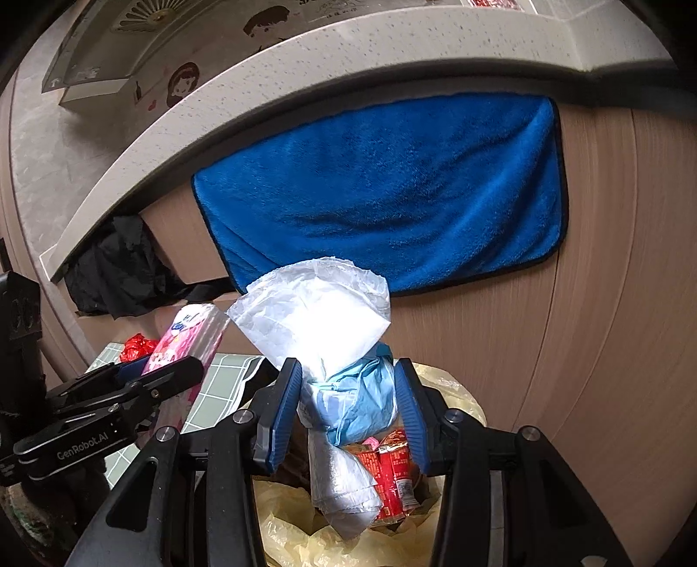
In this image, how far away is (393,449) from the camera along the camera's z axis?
24.0cm

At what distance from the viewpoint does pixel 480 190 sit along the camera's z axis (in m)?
0.188

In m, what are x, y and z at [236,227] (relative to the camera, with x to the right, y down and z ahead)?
(-0.114, -0.069, 0.254)

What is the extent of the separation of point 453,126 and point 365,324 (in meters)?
0.171

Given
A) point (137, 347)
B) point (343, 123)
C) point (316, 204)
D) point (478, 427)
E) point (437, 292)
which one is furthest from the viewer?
point (137, 347)

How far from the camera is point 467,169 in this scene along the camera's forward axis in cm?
18.3

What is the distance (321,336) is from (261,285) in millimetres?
44

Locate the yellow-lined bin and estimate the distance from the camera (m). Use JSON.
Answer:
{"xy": [453, 388], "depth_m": 0.234}

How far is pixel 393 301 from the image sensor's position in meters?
0.275

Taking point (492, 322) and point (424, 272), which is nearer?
point (424, 272)

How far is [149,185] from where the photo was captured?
0.256 metres

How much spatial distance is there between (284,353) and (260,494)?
0.154 meters

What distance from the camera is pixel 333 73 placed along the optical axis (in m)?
0.152

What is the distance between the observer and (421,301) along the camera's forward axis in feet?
0.879

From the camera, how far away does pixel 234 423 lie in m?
0.071

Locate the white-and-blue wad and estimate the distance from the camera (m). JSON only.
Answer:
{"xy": [340, 349], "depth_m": 0.116}

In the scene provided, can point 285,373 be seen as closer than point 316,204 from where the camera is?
Yes

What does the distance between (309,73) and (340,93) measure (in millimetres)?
33

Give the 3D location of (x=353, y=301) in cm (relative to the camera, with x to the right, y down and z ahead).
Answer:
(0.3, 0.3, 12.2)
